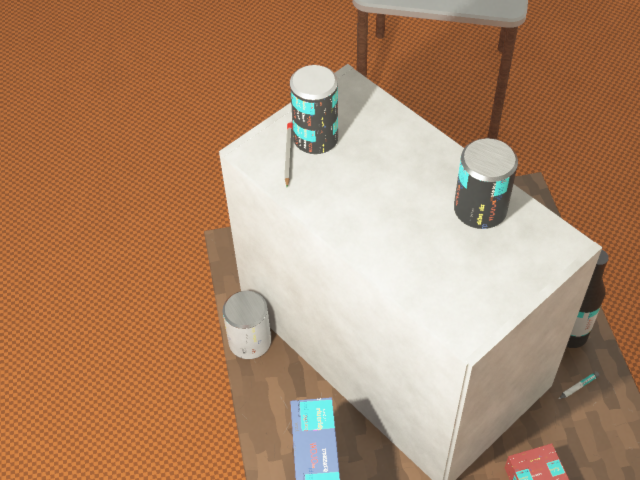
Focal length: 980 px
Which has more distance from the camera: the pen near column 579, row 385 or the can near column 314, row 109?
the pen
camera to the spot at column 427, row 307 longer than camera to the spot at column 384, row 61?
no
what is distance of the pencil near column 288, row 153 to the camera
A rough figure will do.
approx. 1.4 m
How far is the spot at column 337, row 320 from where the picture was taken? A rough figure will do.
approx. 1.5 m
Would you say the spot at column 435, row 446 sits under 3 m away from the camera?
yes
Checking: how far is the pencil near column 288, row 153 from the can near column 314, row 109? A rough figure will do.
approx. 0.1 m
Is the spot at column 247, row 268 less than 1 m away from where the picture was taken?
no
